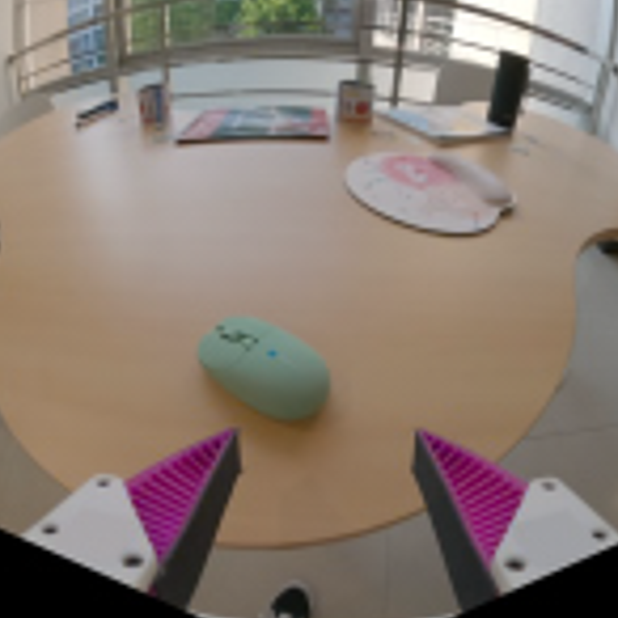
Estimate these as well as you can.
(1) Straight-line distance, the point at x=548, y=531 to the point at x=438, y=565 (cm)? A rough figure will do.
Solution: 94 centimetres
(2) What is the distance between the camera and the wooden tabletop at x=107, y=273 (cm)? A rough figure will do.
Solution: 34 centimetres
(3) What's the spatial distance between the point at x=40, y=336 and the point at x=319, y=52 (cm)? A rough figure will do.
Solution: 199 centimetres
